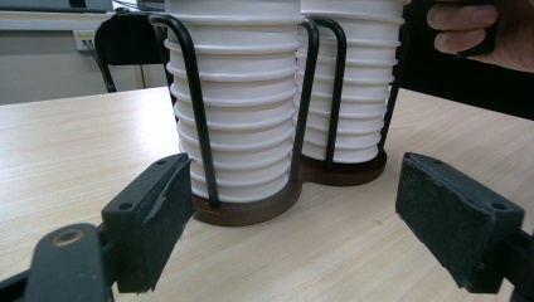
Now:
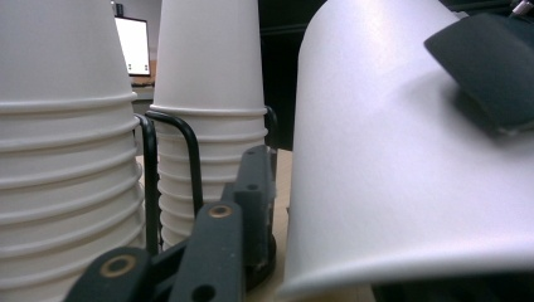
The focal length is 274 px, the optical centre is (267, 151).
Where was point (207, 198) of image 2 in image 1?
[342, 97]
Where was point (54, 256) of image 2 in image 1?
[250, 113]
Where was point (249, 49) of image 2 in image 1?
out of view
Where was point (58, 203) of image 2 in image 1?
[260, 72]
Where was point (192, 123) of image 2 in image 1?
[343, 26]
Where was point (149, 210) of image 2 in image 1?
[304, 97]
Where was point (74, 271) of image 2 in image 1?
[260, 128]
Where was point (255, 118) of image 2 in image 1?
[396, 27]
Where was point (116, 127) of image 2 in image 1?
[299, 17]
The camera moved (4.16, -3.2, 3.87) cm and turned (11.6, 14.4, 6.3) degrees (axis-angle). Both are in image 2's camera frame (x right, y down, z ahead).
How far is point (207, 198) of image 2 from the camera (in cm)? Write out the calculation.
In image 1: (342, 97)
Lens distortion: small
Corrected for the turn = (342, 97) rotated by (-11.6, -14.4, -6.3) degrees = (267, 150)
Shift in x = 267 - 207 = 60 px
Pixels from centre = 267 - 267 = 0 px
Depth = (focal length · move right - pixels from centre · move ahead) / shift = (274 · 4.16 - 0 · 3.87) / 60 = (1139.84 - 0) / 60 = 1139.84 / 60 = 19.0 cm
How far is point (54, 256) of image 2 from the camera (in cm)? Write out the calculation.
In image 1: (250, 113)
Lens distortion: small
Corrected for the turn = (250, 113) rotated by (-11.6, -14.4, -6.3) degrees = (177, 175)
Shift in x = 177 - 54 = 123 px
Pixels from centre = 177 - 267 = -90 px
Depth = (focal length · move right - pixels from centre · move ahead) / shift = (274 · 4.16 - (-90) · 3.87) / 123 = (1139.84 - (-348.3)) / 123 = 1488.14 / 123 = 12.1 cm
